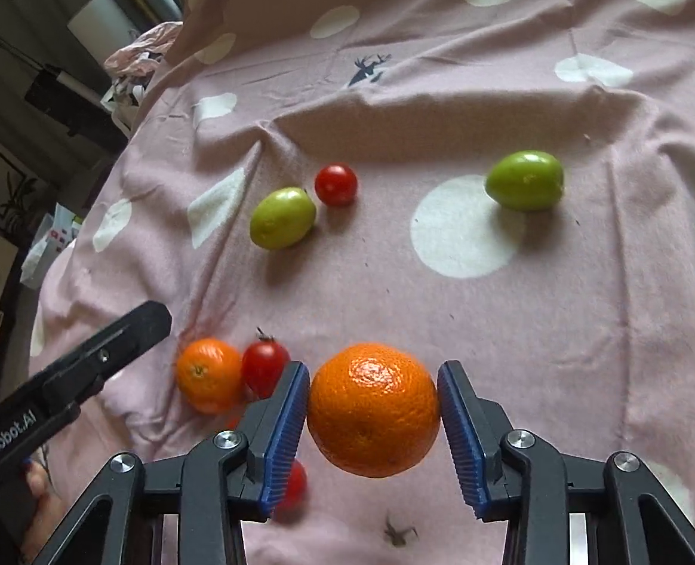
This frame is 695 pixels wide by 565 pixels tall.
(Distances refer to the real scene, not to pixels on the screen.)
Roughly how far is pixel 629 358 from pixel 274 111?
34.7 cm

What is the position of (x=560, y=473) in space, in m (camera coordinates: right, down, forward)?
(0.044, 0.041, 0.061)

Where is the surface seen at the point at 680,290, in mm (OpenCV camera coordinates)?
(146, 4, 113)

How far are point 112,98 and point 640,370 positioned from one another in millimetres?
859

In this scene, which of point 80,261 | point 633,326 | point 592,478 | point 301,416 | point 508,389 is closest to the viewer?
point 592,478

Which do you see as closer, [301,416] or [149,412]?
[301,416]

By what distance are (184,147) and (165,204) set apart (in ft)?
0.314

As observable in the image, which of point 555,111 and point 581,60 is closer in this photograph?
point 555,111

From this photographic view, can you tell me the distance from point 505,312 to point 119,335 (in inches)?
7.03

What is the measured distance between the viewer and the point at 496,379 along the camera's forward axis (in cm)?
16.2

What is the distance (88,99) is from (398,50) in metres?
1.233

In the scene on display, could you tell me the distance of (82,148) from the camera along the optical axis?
4.866 feet

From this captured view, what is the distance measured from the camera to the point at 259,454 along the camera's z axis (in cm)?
7.5

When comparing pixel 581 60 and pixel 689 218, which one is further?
pixel 581 60

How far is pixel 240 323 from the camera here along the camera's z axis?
9.19 inches

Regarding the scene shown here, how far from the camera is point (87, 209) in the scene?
1.345 meters

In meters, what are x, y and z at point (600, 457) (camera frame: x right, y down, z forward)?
(0.108, 0.077, 0.119)

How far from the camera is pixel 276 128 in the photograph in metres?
0.272

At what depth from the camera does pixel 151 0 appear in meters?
0.751

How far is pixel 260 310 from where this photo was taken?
234mm

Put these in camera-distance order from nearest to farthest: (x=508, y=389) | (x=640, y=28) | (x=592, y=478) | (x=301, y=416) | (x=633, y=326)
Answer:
1. (x=592, y=478)
2. (x=301, y=416)
3. (x=633, y=326)
4. (x=508, y=389)
5. (x=640, y=28)

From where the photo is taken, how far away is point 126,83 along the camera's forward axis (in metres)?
0.532

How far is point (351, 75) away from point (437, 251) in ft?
0.704
